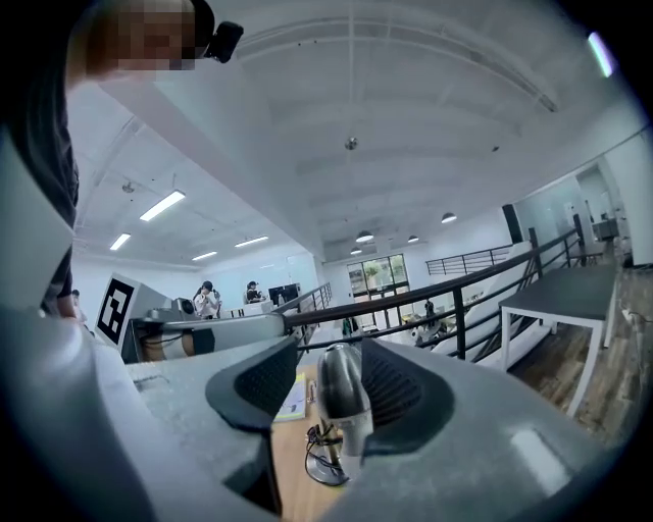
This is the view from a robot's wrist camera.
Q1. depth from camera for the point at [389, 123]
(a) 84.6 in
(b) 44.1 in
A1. (a)

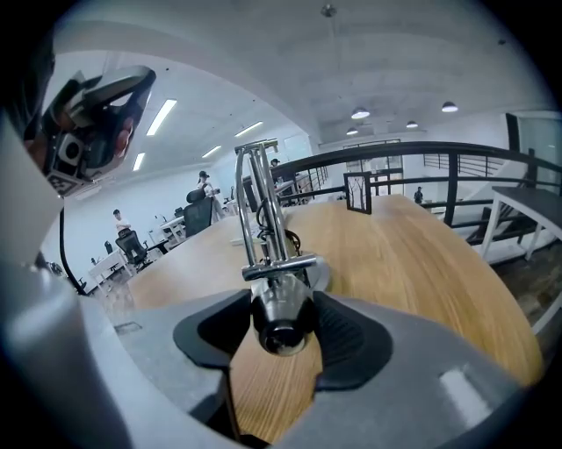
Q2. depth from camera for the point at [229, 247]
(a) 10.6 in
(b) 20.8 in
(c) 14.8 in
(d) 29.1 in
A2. (b)

